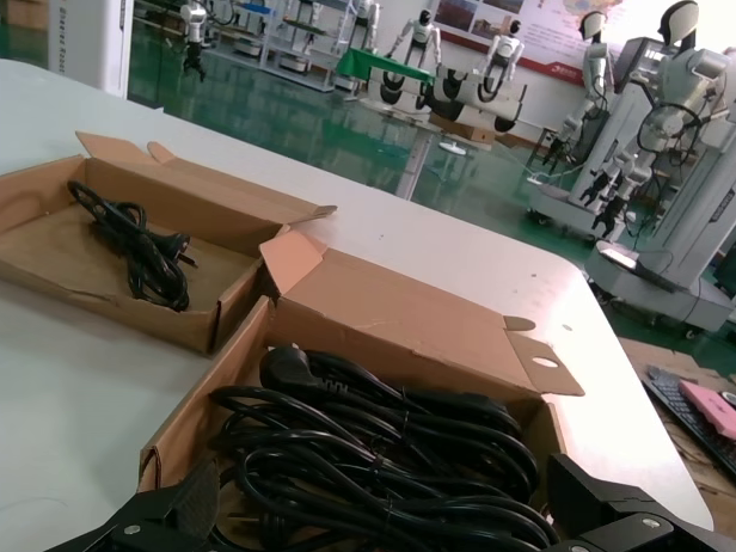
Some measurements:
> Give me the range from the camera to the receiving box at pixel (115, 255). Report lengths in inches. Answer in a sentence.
The receiving box at pixel (115, 255) is at a depth of 17.7 in.
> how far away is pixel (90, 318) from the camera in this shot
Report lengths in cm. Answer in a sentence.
The camera is separated from pixel (90, 318) by 37.3 cm.
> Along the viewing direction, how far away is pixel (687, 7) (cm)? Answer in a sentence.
The distance between the lens and pixel (687, 7) is 196.8 cm.
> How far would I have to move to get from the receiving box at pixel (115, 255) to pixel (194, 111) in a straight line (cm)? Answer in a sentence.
In the real scene, the receiving box at pixel (115, 255) and pixel (194, 111) are separated by 339.2 cm, point to point.
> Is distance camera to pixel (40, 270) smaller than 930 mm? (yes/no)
Yes.
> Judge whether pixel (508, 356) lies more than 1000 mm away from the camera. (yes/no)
No.
